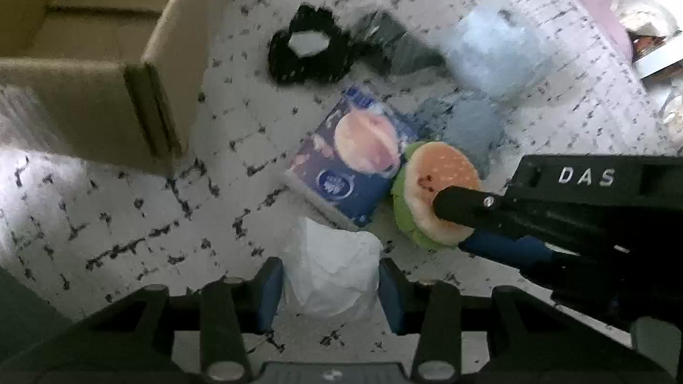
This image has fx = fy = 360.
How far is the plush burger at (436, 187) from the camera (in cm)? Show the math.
Actual size ≈ 5.7 cm
Opposite edges: (423, 246), (447, 144)
Apparent size = √((447 − 423)² + (246 − 144)²) = 105 px
Depth = focal length × actual size / apparent size = 360 × 5.7 / 105 = 19.5 cm
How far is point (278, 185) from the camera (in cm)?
20.2
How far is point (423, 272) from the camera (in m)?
0.203
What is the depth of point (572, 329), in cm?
6.5
